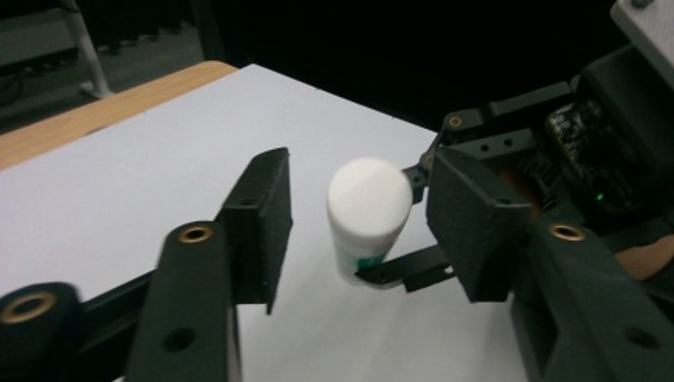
From the lens, the spot at [42, 167] is about 13.4 in away.
From the lens, the spot at [77, 97] is about 65.6 in away.
From the lens, the spot at [606, 202] is about 5.0 in away.
From the lens, the spot at [595, 231] is about 5.2 in away.
From the lens, the spot at [485, 121] is about 6.0 in away.
From the lens, the spot at [45, 288] is about 2.5 in away.
